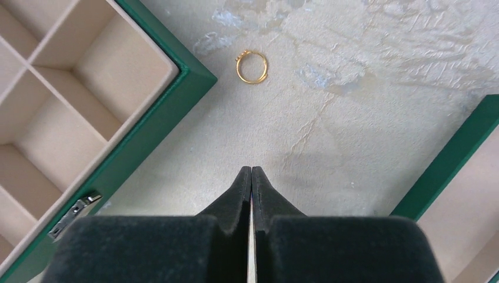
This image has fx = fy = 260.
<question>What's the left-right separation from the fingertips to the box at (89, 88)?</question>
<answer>left 4.7 inches</answer>
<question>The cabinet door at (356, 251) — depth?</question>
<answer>I can't spot any cabinet door.</answer>
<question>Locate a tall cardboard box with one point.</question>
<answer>This image doesn't seem to have a tall cardboard box in it.</answer>
